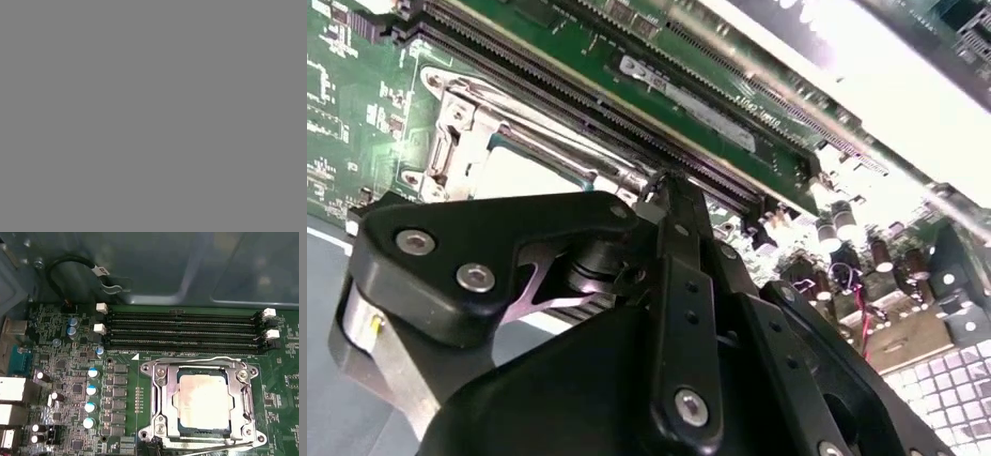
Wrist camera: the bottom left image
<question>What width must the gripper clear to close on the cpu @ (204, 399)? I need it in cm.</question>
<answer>~4.9cm</answer>
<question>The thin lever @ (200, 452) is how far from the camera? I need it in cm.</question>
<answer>~17.3cm</answer>
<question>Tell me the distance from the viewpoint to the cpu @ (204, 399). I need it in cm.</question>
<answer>~17.8cm</answer>
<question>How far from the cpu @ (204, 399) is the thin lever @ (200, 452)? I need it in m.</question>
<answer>~0.042m</answer>
